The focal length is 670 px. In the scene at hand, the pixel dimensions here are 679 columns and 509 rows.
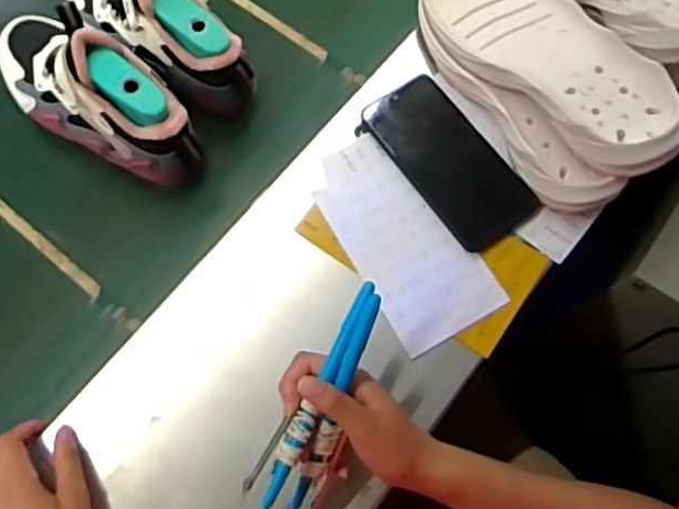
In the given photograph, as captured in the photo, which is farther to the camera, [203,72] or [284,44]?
[284,44]

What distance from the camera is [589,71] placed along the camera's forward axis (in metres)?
0.54

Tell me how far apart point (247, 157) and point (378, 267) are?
0.557 ft

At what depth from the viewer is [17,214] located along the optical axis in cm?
62.1

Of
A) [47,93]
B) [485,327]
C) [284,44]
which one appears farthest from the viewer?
[284,44]

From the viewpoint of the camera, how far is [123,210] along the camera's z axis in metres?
0.62

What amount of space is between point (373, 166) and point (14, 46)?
35.3cm

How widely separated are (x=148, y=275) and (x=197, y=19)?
22.6 centimetres

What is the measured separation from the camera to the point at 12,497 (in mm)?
481

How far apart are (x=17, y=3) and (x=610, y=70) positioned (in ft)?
1.96

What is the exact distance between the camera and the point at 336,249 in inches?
22.47

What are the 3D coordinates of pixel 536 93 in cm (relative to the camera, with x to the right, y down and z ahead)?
(16.5, -13.4, 55.2)

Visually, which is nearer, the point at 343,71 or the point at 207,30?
the point at 207,30

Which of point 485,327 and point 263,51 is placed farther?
point 263,51

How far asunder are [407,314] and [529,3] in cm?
29.9

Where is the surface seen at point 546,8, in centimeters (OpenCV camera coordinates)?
(18.4, -21.8, 58.2)

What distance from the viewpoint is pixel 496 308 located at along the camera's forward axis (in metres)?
0.55

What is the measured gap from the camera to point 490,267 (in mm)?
555

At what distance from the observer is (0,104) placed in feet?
2.16

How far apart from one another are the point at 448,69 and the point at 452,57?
0.50 inches

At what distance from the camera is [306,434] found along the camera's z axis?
45.5 centimetres

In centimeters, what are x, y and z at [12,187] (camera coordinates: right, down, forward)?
(-30.5, -6.4, 63.0)

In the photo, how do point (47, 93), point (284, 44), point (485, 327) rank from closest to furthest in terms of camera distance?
point (485, 327) → point (47, 93) → point (284, 44)
